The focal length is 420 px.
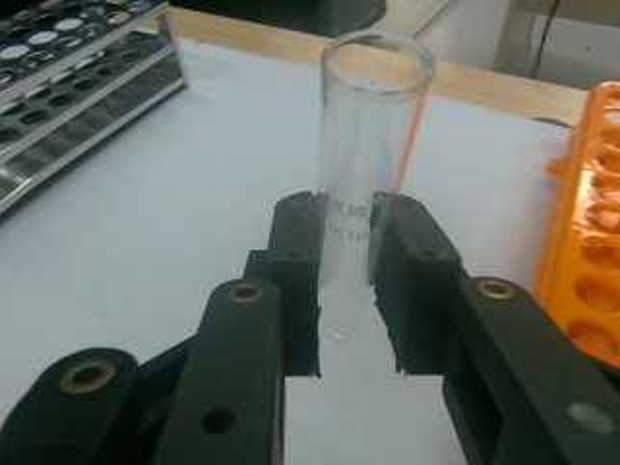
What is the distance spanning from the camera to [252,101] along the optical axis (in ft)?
1.187

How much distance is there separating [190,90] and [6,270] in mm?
211

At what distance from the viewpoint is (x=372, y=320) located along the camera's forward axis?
216 millimetres

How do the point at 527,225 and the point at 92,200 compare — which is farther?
the point at 92,200

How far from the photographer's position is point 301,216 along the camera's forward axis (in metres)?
0.094

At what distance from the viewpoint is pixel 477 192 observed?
10.76 inches

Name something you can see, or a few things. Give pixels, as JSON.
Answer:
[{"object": "glass test tube", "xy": [374, 146]}]

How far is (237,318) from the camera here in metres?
0.068

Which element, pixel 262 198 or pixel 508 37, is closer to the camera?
pixel 262 198

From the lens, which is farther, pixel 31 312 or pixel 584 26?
pixel 584 26

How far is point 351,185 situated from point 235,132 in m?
0.271

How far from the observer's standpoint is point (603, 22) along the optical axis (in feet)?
3.750

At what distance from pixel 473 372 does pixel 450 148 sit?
260mm

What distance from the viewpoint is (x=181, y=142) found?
0.328 meters

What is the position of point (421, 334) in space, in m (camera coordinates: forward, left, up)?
(0.081, -0.022, -0.020)

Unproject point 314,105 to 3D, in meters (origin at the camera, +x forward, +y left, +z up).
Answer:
(0.352, -0.004, 0.106)

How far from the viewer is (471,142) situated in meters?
0.309

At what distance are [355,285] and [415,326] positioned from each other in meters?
0.020
